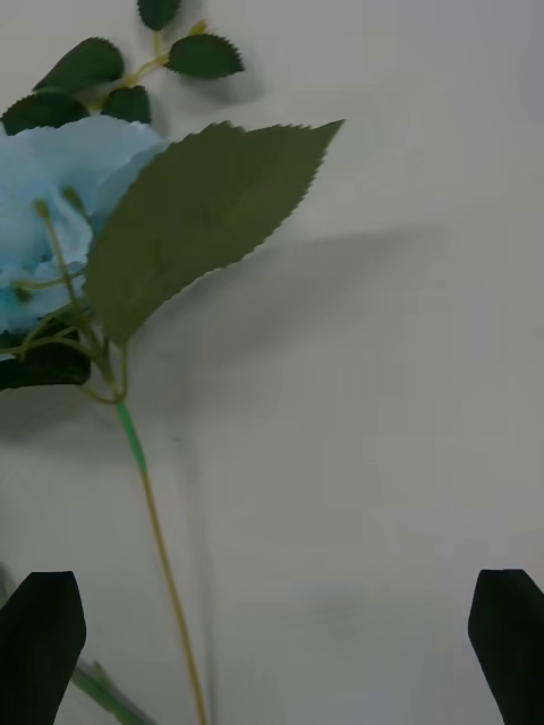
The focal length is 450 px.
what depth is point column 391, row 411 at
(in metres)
Maybe 0.193 m.

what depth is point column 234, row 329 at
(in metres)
Maybe 0.212 m.

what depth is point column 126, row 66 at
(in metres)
Maybe 0.231 m.

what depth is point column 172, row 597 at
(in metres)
Maybe 0.210 m.

